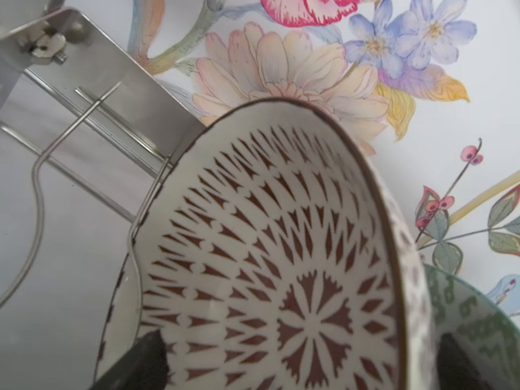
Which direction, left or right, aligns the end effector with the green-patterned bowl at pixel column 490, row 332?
right

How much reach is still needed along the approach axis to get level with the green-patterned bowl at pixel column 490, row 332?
1.8cm

